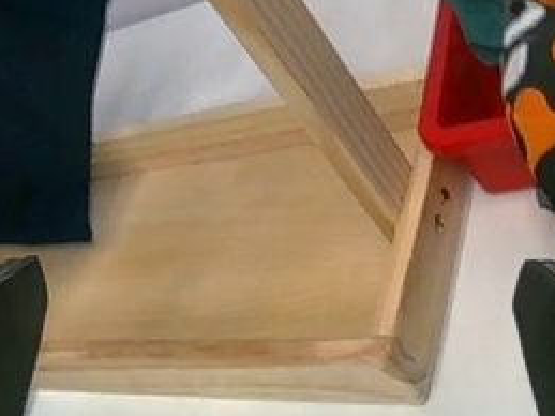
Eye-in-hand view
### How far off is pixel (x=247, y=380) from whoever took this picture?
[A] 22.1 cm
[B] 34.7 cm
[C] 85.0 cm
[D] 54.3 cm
D

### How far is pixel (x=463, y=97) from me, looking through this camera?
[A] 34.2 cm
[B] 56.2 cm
B

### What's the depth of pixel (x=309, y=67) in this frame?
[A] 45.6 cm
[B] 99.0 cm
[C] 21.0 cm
A

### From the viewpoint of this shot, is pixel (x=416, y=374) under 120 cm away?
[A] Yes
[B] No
A

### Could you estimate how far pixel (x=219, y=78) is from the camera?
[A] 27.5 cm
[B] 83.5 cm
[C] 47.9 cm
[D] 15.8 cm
B

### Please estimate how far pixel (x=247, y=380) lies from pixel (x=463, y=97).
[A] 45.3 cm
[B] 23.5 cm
B

